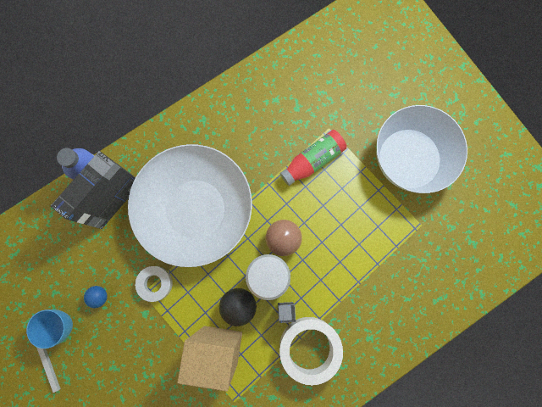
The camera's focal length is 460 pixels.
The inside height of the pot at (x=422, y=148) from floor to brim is 3 inches.
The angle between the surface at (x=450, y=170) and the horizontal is 73 deg.
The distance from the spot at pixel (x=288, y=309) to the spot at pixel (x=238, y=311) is 3 inches.
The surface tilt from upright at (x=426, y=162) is 90 deg.
